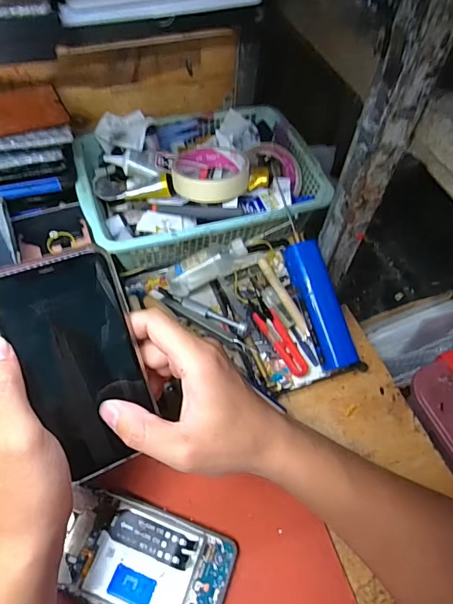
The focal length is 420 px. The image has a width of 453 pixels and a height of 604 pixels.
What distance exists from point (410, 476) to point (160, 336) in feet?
0.875

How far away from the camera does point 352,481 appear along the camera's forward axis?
0.285 m

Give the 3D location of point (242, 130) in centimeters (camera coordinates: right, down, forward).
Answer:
(2.1, -22.5, 55.1)

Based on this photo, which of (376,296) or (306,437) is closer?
(306,437)

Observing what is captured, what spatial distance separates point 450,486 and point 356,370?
130 mm

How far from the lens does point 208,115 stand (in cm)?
53.4

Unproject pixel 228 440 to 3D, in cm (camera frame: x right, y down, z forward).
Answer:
(0.1, 8.9, 26.5)

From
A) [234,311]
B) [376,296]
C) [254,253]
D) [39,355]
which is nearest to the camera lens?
[39,355]

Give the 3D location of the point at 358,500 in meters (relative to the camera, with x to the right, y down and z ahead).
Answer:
(0.090, 0.136, 0.282)

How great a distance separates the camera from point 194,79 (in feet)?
1.637

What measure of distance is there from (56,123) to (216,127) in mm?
207

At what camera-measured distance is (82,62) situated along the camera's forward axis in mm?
439

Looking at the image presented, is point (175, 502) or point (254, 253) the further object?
point (254, 253)

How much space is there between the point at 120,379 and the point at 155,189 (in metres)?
0.259

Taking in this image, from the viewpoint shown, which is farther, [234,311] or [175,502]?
[234,311]

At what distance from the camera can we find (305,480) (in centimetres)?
27.9

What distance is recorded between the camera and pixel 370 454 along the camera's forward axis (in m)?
0.380

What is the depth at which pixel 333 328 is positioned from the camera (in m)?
0.408

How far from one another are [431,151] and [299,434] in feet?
0.733

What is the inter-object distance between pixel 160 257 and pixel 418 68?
0.295 meters

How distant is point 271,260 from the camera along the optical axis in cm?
49.8

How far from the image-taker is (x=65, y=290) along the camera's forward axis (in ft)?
0.856

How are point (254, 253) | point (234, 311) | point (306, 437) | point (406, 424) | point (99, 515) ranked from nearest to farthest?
point (306, 437) → point (99, 515) → point (406, 424) → point (234, 311) → point (254, 253)
